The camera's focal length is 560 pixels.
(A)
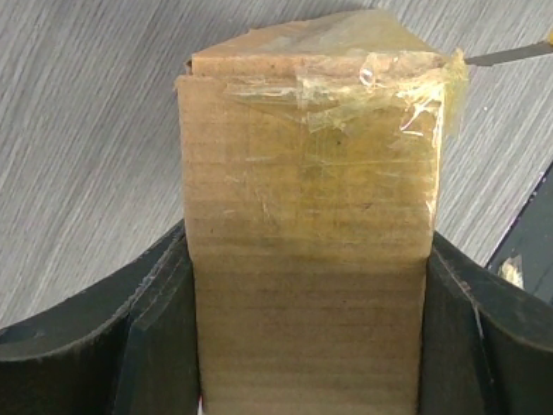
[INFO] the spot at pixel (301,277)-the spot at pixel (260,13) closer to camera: The spot at pixel (301,277).
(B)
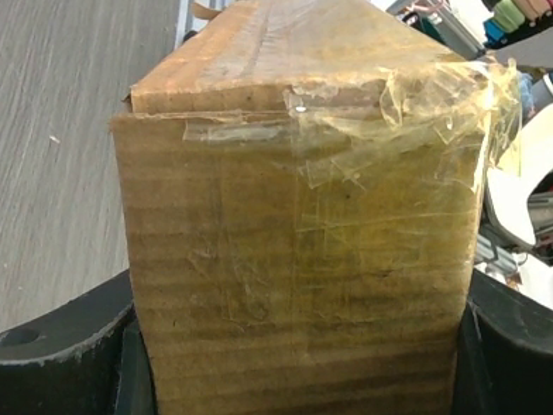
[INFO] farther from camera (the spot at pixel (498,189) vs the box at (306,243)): The spot at pixel (498,189).
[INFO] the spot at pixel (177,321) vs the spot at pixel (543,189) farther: The spot at pixel (543,189).
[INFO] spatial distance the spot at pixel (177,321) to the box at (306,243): 2 centimetres.
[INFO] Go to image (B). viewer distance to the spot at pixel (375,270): 8 centimetres.
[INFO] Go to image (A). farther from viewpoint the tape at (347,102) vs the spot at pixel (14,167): The spot at pixel (14,167).
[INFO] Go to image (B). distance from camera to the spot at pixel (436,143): 8 centimetres.
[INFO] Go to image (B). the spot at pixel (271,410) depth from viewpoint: 9 centimetres.
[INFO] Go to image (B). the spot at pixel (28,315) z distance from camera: 39 centimetres.
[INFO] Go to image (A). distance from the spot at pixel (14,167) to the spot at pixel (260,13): 14 centimetres.
